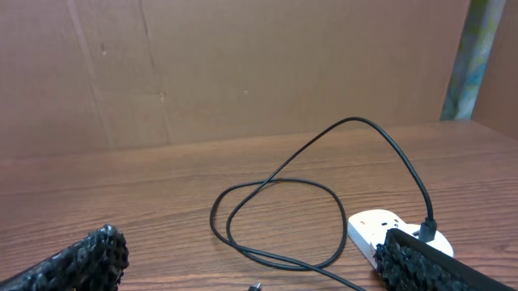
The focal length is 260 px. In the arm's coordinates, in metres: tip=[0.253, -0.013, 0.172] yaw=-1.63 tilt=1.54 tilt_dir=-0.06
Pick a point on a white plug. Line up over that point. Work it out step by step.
White plug: pixel (369, 223)
Going straight down, the gripper lands: below the picture
Offset right in the picture ≈ 0.125 m
Offset up in the picture ≈ 0.173 m
Picture right, in the arm's axes = (cos(yaw), sin(yaw)) = (cos(-1.63), sin(-1.63)) = (-0.059, -0.998)
Picture up, in the arm's axes = (-sin(yaw), cos(yaw)) = (0.998, -0.059)
Move = offset right · picture right + offset up · picture up = 0.125 · (-0.059, -0.998) + 0.173 · (0.998, -0.059) = (0.165, -0.135) m
Goal = tip + move = (0.253, -0.013) + (0.165, -0.135) = (0.418, -0.148) m
Length of the move = √(0.165² + (-0.135)²) = 0.213 m
Lined up already (within 0.02 m)? 0.213 ≥ 0.02, so no
